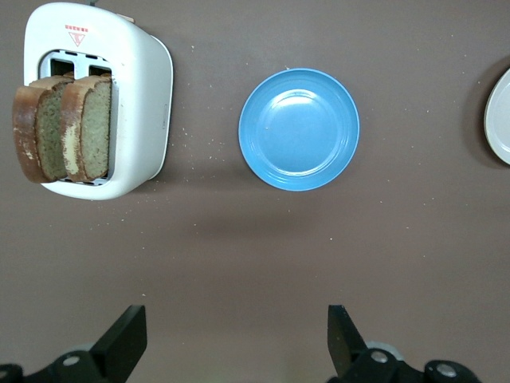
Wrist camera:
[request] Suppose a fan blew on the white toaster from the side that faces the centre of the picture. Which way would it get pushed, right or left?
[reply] left
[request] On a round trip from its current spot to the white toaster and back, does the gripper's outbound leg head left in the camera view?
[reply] yes
